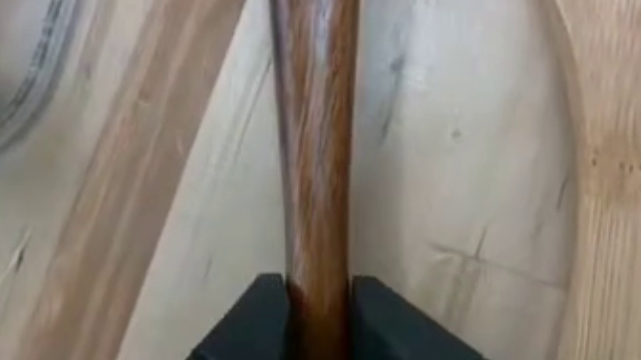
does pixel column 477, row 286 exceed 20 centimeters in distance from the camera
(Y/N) N
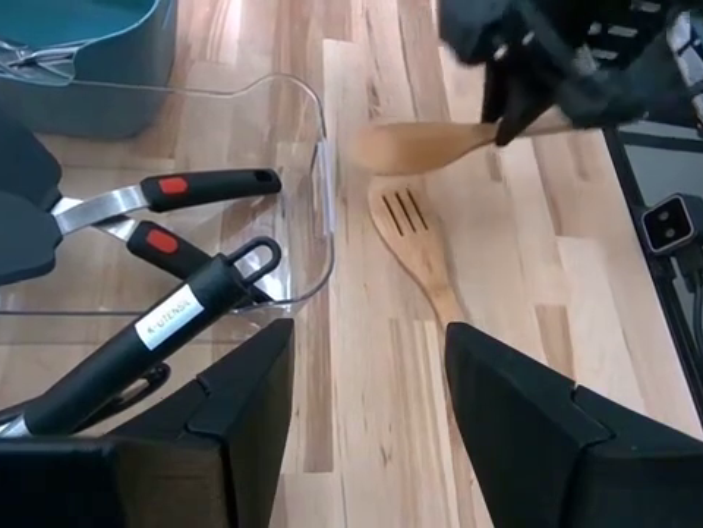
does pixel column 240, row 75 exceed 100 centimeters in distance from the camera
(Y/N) N
